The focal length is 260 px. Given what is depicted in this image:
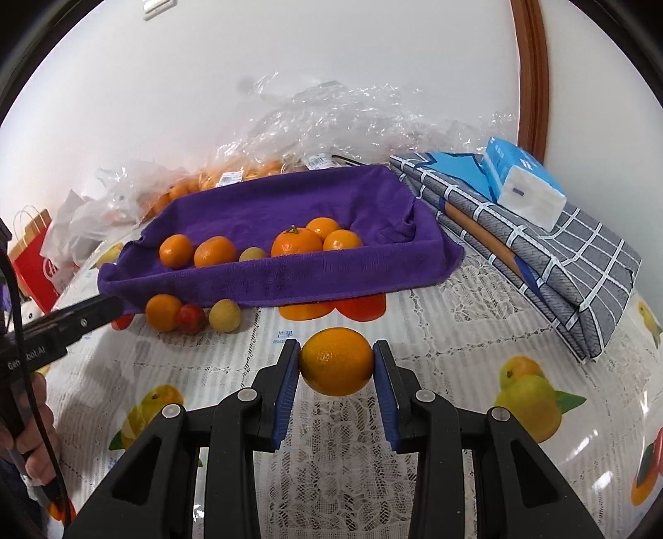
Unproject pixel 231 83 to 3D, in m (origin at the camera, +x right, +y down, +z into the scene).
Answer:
(-0.208, -0.394, 0.361)

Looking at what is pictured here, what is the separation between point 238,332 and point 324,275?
0.259ft

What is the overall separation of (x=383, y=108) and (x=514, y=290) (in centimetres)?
38.8

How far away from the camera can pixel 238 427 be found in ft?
0.200

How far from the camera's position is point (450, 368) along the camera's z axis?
143 millimetres

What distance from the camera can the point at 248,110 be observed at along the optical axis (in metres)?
0.400

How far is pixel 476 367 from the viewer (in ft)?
0.459

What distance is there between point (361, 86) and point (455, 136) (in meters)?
0.208

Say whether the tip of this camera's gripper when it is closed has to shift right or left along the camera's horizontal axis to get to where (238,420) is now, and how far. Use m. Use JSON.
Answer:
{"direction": "left", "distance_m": 0.030}

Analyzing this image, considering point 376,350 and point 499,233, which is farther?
point 499,233

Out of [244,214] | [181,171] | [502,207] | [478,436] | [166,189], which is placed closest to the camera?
[478,436]

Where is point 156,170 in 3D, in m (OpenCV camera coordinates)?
(-0.327, -0.203, 0.346)

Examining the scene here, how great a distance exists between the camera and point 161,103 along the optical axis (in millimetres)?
353

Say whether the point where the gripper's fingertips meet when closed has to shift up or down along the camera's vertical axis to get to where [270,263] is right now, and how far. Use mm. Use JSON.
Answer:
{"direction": "up", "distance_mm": 50}

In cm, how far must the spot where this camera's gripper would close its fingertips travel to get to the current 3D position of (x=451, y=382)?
7.3

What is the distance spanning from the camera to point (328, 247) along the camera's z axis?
19.5 centimetres

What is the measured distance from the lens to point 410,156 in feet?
1.004

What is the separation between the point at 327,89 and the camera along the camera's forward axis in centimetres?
38.2

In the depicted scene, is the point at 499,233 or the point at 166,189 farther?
the point at 166,189

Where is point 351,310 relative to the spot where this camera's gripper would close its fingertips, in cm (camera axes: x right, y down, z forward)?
(1.0, -1.6, 6.0)

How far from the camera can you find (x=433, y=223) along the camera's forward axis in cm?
20.5

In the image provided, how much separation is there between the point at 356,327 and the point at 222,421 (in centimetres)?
12.5

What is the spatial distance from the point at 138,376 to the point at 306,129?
1.458 feet

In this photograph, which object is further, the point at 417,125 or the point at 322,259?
the point at 417,125

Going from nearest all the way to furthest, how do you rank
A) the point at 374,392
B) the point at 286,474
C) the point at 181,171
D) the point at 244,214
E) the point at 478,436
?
the point at 478,436, the point at 286,474, the point at 374,392, the point at 244,214, the point at 181,171

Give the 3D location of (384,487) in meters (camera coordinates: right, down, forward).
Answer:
(0.024, 0.100, 0.094)

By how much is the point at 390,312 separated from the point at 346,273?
0.142ft
